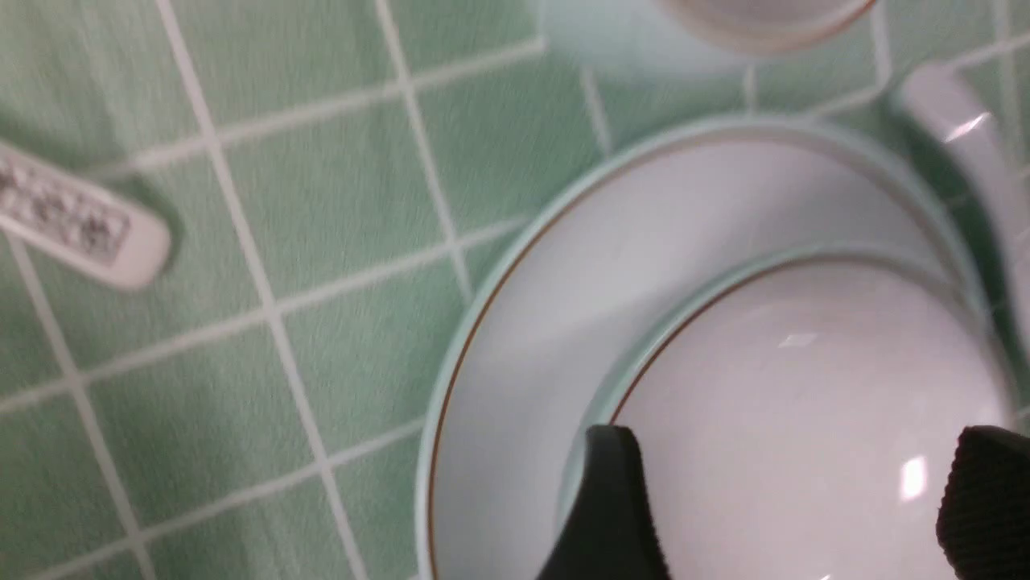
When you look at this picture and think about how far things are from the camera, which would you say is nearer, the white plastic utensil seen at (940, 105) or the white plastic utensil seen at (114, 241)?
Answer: The white plastic utensil seen at (114, 241)
